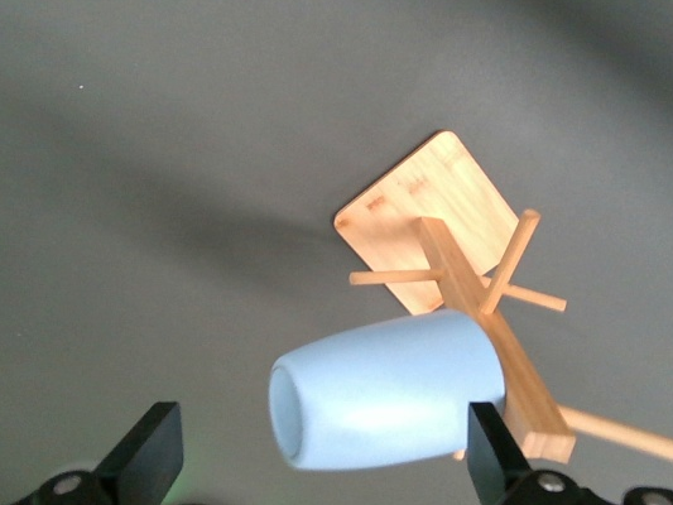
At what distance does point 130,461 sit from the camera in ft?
0.389

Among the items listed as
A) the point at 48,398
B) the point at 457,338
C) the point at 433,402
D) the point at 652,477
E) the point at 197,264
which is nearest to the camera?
the point at 433,402

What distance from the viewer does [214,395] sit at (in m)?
0.621

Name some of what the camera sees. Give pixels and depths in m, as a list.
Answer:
- cup (381, 389): 0.227 m

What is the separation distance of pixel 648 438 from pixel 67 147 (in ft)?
1.820

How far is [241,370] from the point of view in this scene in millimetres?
608

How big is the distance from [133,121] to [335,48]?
220 mm

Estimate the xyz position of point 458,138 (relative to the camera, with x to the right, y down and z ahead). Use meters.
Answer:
(0.129, -0.120, 0.508)

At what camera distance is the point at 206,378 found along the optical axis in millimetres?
612

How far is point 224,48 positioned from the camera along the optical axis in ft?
1.572

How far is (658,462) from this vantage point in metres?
0.666

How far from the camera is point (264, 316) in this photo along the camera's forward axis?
58.2cm

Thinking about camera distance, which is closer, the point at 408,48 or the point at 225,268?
the point at 408,48

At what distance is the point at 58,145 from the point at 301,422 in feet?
1.452

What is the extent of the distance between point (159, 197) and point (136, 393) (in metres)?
0.260

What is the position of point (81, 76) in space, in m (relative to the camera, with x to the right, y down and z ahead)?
(-0.255, -0.176, 0.488)

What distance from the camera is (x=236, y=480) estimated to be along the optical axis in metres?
0.670

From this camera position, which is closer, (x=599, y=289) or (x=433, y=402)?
(x=433, y=402)
